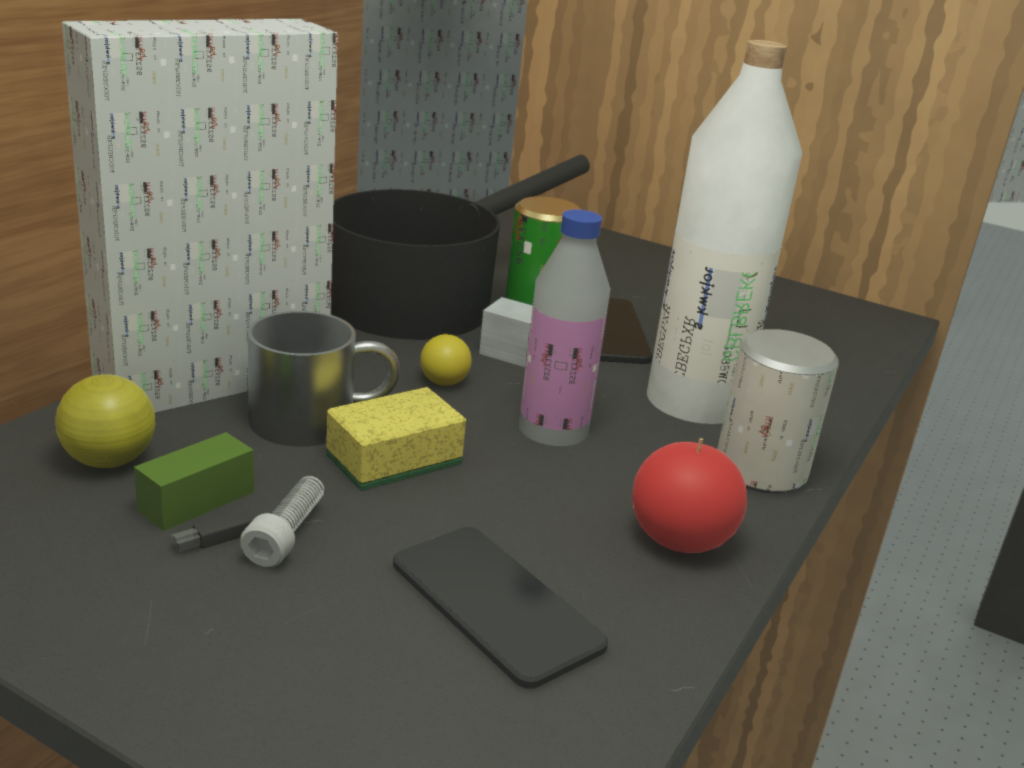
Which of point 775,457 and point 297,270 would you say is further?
point 297,270

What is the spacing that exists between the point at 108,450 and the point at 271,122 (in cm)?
26.9

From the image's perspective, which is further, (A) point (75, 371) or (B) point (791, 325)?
(A) point (75, 371)

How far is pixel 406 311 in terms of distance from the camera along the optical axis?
1.003 metres

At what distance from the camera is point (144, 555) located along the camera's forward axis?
27.06 inches

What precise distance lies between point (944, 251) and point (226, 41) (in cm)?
79.9

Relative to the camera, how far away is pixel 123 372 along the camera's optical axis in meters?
0.816

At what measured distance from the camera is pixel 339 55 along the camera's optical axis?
4.758 feet

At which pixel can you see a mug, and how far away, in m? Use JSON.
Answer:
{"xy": [305, 380], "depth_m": 0.800}

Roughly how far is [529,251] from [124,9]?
1.677ft

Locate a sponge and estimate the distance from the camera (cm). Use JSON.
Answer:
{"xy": [394, 438], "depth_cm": 77.4}

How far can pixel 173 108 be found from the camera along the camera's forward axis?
75.5 centimetres

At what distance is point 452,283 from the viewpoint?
3.290 ft

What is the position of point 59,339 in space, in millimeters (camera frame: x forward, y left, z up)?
(1184, 500, 49)

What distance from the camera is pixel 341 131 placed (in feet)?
4.938

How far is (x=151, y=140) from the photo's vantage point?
75.4 centimetres

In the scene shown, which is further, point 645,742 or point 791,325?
point 791,325

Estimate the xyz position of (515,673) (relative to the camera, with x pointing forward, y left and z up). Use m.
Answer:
(0.614, -0.002, -0.166)

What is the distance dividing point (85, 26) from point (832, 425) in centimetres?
67.4
